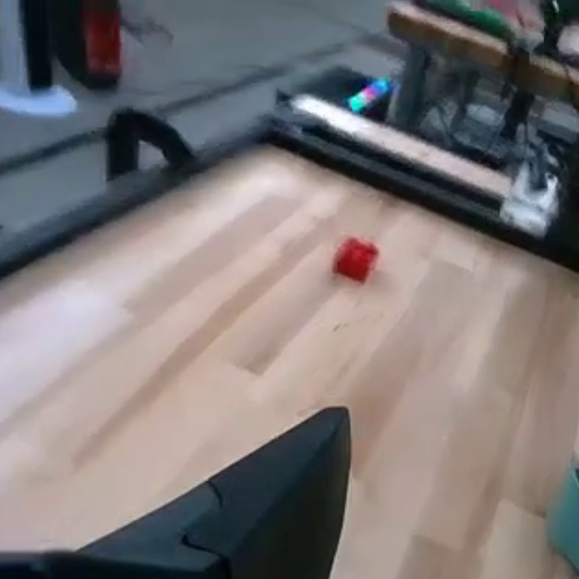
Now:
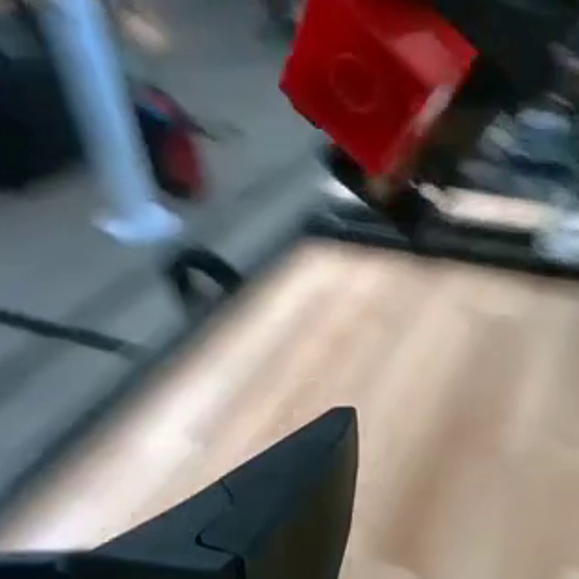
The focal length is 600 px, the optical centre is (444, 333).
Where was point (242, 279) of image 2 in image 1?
[196, 162]
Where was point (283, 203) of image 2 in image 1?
[199, 119]
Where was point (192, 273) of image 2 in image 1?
[138, 141]
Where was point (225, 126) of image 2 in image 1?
[147, 20]
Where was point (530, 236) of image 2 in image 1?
[488, 199]
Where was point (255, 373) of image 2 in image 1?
[199, 260]
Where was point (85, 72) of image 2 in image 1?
out of view
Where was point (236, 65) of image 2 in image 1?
out of view
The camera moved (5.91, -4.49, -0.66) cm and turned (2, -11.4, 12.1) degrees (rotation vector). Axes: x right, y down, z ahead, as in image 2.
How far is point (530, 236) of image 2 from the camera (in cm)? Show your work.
Same point in image 1: (488, 199)
Lens distortion: small
Without the rotation = (488, 199) rotated by (-2, 11.4, -12.1) degrees = (582, 198)
Shift in x = 582 - 530 = 52 px
Pixels from centre = 582 - 444 = 138 px
Depth = (focal length * move right - pixels from centre * move ahead) / shift = (600 * 5.91 - 138 * (-0.66)) / 52 = (3546 - (-91.08)) / 52 = 3637.08 / 52 = 69.9 cm
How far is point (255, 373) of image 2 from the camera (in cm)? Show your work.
Same point in image 1: (199, 260)
Lens distortion: small
Without the rotation = (199, 260) rotated by (-2, 11.4, -12.1) degrees = (322, 322)
Shift in x = 322 - 255 = 67 px
Pixels from centre = 322 - 444 = -122 px
Depth = (focal length * move right - pixels from centre * move ahead) / shift = (600 * 5.91 - (-122) * (-0.66)) / 67 = (3546 - 80.52) / 67 = 3465.48 / 67 = 51.7 cm
